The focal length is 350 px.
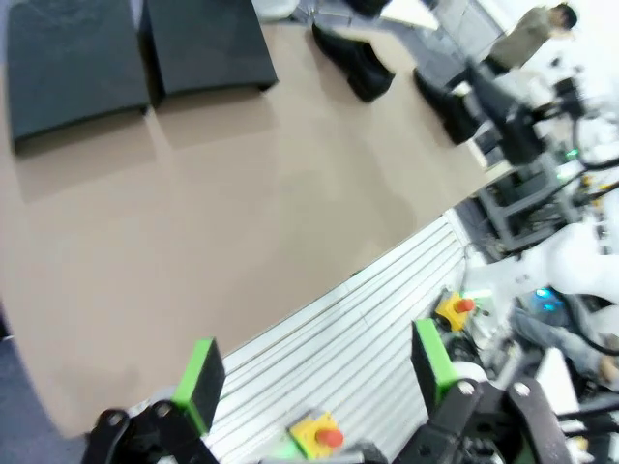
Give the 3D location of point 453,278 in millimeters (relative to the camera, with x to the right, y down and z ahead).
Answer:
(410, 119, 961)

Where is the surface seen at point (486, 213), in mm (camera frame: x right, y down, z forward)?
(1456, -206, 2674)

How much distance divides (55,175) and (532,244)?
9.781 ft

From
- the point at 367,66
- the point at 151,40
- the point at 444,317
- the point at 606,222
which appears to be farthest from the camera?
the point at 606,222

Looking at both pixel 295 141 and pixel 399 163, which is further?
pixel 399 163

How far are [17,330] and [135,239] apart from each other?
0.684 feet

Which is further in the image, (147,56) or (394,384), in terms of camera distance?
(394,384)

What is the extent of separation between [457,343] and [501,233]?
83.27 inches

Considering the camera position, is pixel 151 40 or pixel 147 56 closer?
pixel 151 40

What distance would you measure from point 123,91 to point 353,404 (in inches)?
27.85

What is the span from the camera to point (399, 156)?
79.3 cm

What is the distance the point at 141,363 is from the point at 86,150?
0.313 meters

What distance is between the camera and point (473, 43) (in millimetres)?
3674

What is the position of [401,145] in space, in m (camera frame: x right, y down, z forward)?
(0.217, -0.223, 0.810)

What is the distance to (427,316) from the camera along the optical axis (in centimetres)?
86.0

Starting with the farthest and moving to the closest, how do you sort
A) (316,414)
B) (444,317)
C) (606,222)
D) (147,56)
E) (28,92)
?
(606,222)
(444,317)
(316,414)
(147,56)
(28,92)

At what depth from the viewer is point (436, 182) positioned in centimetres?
83.8

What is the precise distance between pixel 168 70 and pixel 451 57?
4697 mm

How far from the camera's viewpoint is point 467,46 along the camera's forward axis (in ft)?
12.337

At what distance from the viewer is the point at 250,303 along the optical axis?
493 millimetres

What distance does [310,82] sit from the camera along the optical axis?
0.723m

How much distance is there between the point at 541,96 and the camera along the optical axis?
204.5cm

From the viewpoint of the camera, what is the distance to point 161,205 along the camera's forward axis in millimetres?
469
